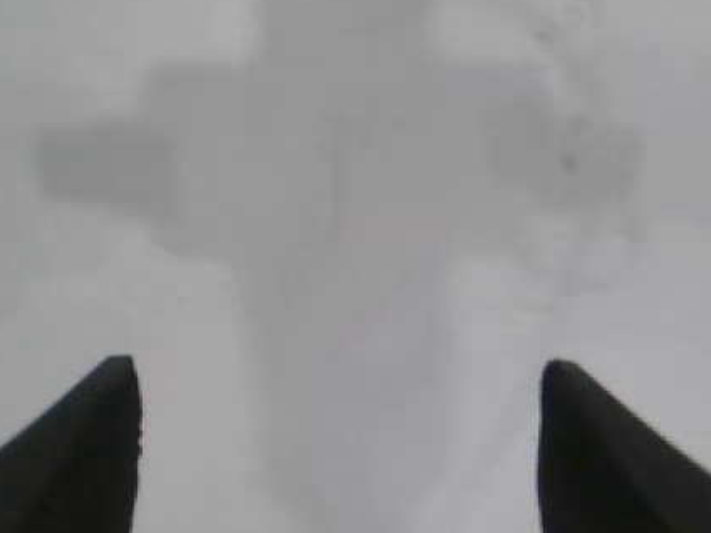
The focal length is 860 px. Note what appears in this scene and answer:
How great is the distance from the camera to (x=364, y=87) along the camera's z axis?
10.38 inches

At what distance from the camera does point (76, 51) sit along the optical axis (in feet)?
0.739

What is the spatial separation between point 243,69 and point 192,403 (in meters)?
0.109

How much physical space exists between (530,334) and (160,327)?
0.123 meters

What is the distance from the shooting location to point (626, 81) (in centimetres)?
26.6

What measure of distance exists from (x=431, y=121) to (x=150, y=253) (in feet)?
0.313

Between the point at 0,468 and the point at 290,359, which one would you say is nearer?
the point at 0,468

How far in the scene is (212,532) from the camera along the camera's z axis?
0.317 m

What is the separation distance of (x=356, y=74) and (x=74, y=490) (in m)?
0.189

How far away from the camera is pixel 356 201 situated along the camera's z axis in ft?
0.908

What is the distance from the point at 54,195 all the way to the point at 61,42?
0.043m

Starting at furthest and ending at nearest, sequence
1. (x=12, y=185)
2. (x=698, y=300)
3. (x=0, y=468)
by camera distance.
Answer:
(x=698, y=300) → (x=12, y=185) → (x=0, y=468)

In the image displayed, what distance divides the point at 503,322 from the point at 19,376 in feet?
0.509

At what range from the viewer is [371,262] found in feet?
0.932

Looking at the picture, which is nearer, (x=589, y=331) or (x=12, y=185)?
(x=12, y=185)

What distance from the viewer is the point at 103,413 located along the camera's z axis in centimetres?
10.4

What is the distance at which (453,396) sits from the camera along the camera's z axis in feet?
0.992

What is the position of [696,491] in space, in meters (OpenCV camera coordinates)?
(0.034, 0.022, 0.090)

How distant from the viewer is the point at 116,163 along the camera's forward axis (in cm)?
23.7

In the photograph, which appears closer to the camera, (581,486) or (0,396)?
(581,486)

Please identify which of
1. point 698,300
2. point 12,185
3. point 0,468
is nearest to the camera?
point 0,468

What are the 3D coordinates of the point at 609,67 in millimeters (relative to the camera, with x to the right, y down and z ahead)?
(79, -62, 264)

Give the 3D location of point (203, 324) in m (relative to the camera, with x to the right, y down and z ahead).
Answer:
(-0.045, 0.017, 0.259)
